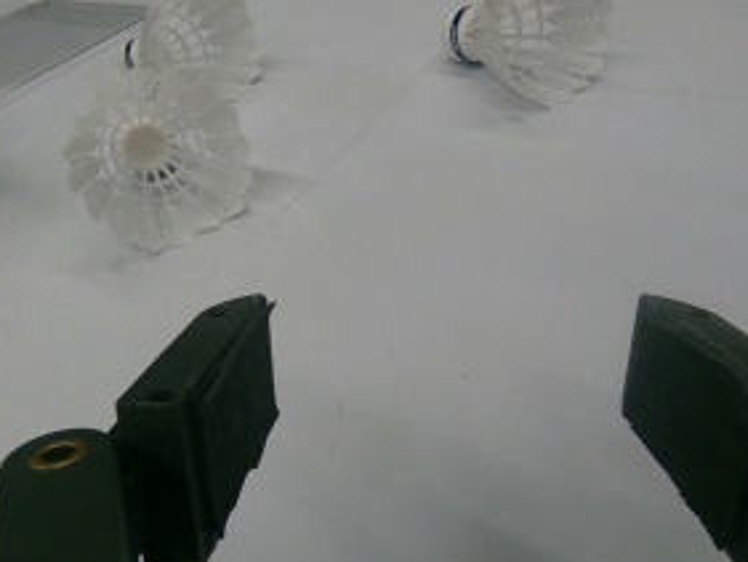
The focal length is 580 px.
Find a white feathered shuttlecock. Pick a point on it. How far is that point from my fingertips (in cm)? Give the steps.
Where the fingertips would meet: at (449, 353), depth ≈ 11.2 cm
White feathered shuttlecock: at (531, 38), depth ≈ 25.8 cm
Ahead = object depth - fingertip depth = 25.8 - 11.2 = 14.6 cm
Right of the fingertips ≈ 4.8 cm
Down from the fingertips ≈ -13.2 cm
Straight-line distance = √(ahead² + right² + down²) = √(14.6² + 4.8² + (-13.2)²) = 20.3 cm
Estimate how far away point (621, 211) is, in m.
0.203
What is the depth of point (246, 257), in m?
0.211
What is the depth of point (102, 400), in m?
0.173
